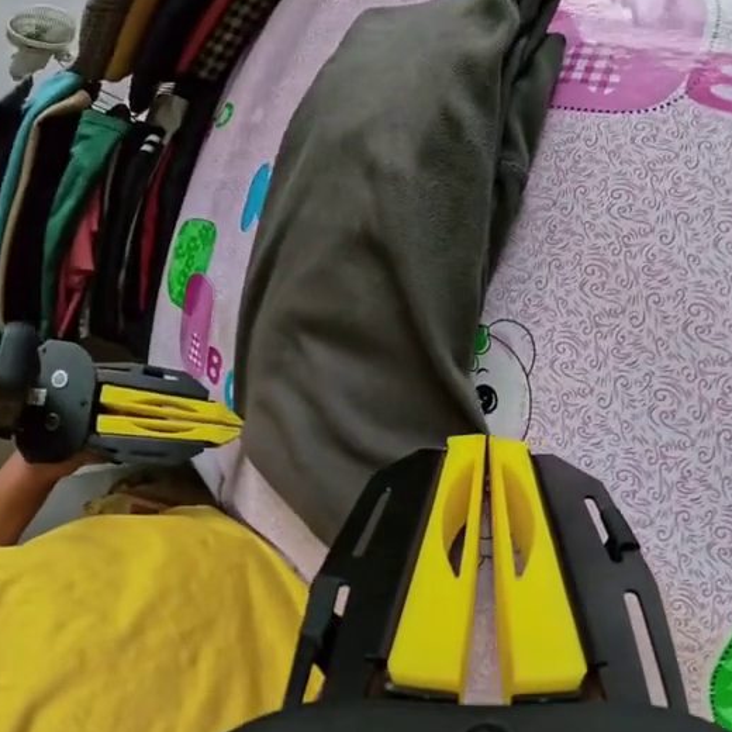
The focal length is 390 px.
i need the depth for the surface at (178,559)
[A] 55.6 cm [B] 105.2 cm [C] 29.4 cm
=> [C]
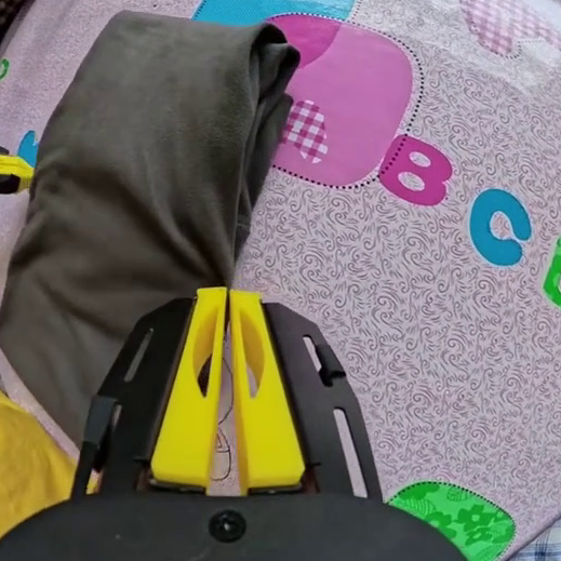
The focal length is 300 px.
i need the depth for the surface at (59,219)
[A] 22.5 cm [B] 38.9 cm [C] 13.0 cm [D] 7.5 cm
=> [A]
